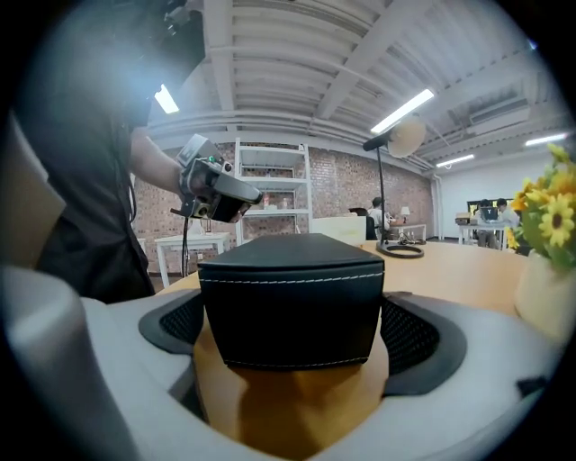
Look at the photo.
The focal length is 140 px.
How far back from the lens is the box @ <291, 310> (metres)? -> 0.078 meters
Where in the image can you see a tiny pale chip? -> I'd need a view that shows the tiny pale chip, and this one doesn't.
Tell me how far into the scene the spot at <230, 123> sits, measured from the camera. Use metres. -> 1.842 meters
